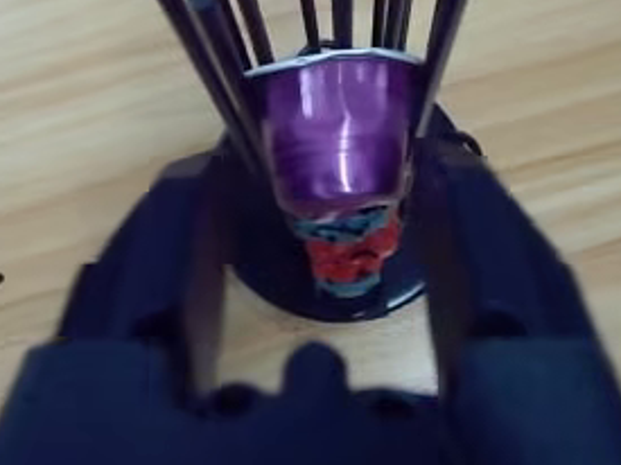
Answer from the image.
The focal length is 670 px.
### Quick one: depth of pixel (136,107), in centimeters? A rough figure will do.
30 centimeters

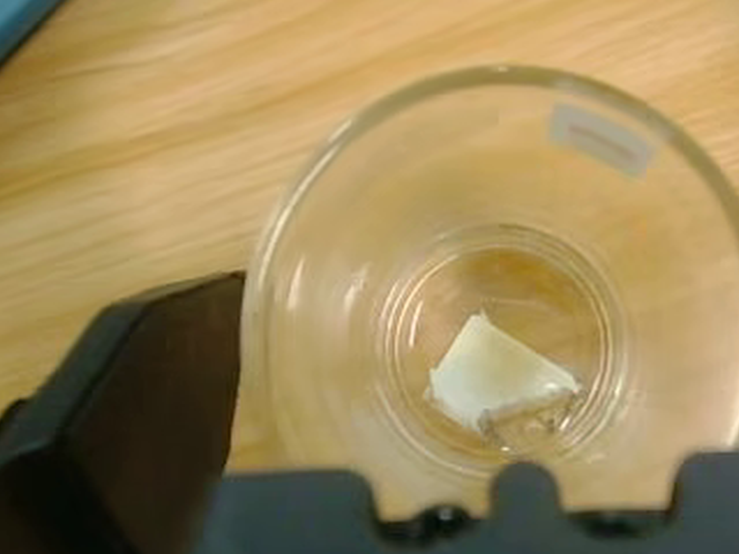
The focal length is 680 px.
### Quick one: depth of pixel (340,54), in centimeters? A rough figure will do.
19 centimeters

